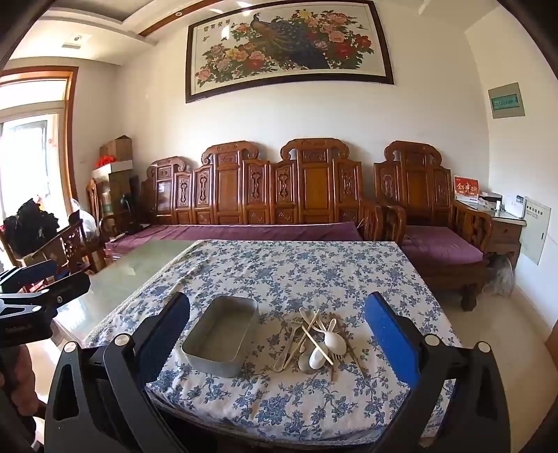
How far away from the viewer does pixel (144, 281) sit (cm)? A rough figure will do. approx. 70 cm
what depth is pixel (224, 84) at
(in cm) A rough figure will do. approx. 148 cm
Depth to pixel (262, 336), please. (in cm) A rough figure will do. approx. 46 cm
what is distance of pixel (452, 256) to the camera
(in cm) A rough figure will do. approx. 88 cm
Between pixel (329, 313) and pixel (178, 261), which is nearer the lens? pixel (329, 313)
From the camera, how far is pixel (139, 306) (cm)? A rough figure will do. approx. 55 cm
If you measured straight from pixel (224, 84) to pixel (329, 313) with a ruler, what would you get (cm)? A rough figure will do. approx. 188 cm
